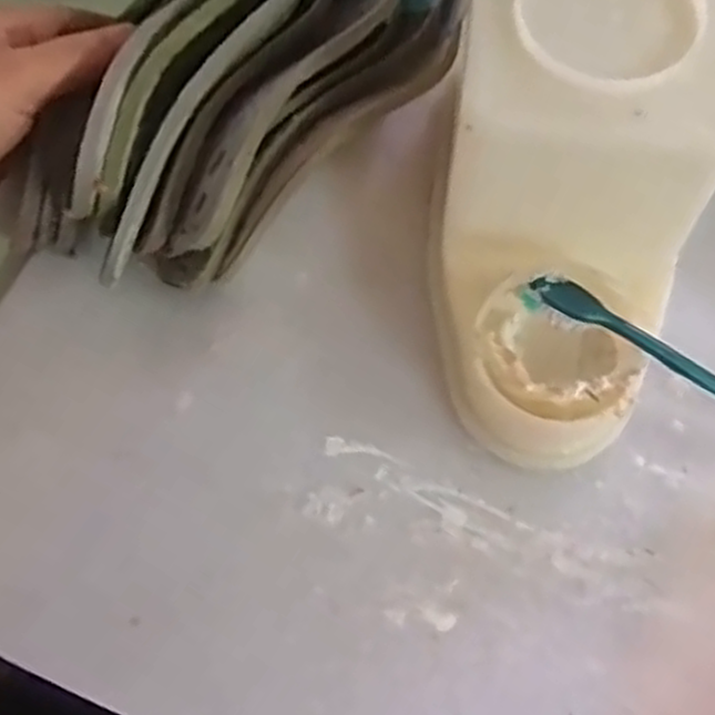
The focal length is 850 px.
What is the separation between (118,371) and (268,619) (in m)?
0.130

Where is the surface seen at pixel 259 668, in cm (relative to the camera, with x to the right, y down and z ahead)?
(-3.8, 12.3, 33.2)

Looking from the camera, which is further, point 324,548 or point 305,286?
point 305,286

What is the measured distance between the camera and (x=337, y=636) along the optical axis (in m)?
0.336

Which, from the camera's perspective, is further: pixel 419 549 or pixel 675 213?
pixel 419 549

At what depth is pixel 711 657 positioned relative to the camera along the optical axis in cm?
32.9

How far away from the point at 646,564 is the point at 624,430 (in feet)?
0.187

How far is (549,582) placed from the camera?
34.1 cm

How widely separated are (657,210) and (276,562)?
7.97 inches

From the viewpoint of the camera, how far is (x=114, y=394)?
38.0cm

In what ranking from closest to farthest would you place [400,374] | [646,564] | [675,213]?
[675,213] → [646,564] → [400,374]

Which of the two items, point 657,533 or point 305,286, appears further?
point 305,286

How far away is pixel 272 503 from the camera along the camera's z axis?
35.6cm

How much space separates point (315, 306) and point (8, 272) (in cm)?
15.9

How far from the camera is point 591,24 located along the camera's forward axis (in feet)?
0.998

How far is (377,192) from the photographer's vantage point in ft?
1.339

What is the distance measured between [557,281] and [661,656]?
15.4 centimetres

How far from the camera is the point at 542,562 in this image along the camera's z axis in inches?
13.53

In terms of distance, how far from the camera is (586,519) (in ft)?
1.148

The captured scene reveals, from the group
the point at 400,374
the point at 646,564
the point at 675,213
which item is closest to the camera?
the point at 675,213

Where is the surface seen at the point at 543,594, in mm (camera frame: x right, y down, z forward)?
(76, 97, 339)

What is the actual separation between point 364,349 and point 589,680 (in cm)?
16.8

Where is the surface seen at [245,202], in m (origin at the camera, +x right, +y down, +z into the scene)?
(-0.050, -0.069, 0.384)
